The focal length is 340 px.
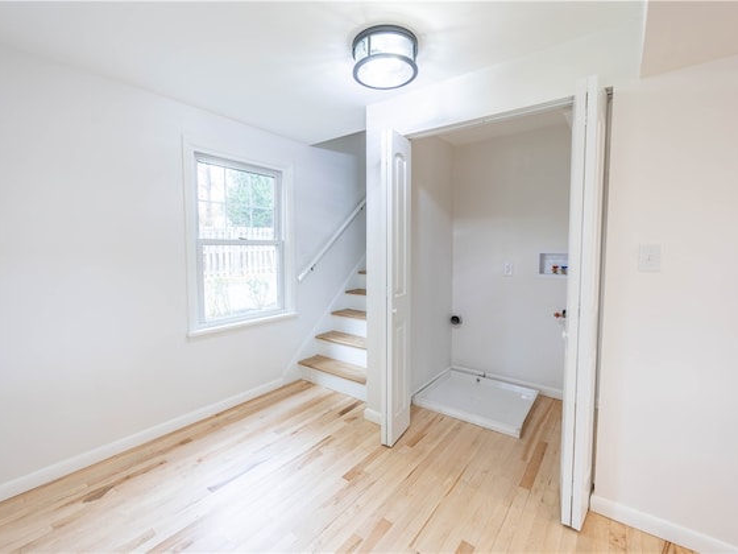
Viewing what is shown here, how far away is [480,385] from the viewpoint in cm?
321

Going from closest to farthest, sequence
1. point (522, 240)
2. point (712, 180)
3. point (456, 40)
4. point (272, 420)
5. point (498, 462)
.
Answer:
point (712, 180), point (456, 40), point (498, 462), point (272, 420), point (522, 240)

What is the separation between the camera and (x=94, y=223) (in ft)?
6.64

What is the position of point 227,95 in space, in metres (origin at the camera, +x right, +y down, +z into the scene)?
(-0.94, -1.20, 2.26)

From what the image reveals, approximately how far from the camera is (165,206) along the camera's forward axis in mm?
2350

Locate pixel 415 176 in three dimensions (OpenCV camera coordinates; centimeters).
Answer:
(39, -84, 286)

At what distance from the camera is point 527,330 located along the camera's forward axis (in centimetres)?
316

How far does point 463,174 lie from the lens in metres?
3.40

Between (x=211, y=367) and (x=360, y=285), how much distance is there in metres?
1.91

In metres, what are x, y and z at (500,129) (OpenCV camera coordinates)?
(1.13, -1.27, 2.98)

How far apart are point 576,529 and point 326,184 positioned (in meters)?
3.21

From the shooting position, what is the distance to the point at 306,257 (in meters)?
3.40

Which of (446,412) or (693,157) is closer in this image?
(693,157)

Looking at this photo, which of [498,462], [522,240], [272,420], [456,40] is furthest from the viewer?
[522,240]

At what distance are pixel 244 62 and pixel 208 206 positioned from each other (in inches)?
45.8

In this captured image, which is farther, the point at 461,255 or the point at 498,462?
the point at 461,255

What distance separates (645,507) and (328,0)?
264 centimetres

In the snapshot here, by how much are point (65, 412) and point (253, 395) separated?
4.21ft

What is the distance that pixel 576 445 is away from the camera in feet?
5.09

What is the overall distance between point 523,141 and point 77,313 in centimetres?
356

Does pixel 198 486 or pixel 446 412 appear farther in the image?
pixel 446 412

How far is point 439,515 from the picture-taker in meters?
1.71

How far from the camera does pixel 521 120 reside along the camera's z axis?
2.78 metres
